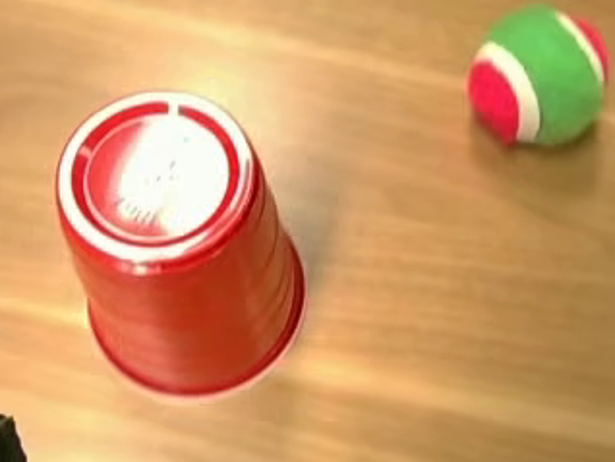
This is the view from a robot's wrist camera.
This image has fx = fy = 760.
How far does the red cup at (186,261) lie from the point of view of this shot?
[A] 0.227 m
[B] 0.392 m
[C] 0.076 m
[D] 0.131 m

A

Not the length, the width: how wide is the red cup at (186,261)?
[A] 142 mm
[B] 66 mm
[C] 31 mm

B

